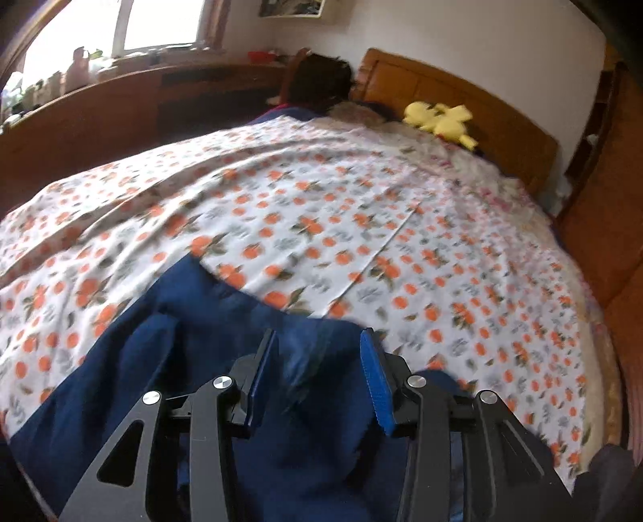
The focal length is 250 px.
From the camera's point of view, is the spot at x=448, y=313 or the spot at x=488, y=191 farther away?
spot at x=488, y=191
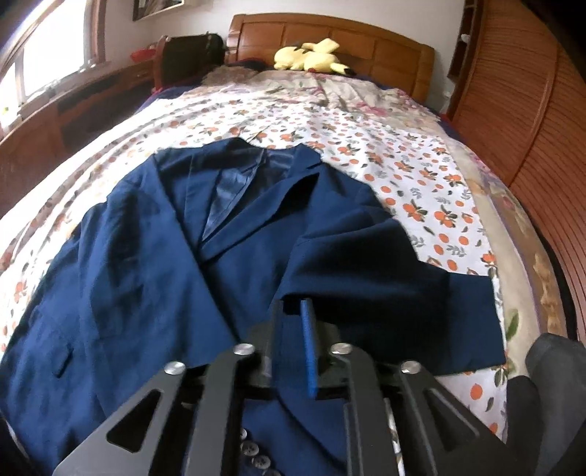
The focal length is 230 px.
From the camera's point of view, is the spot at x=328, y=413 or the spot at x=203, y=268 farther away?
spot at x=203, y=268
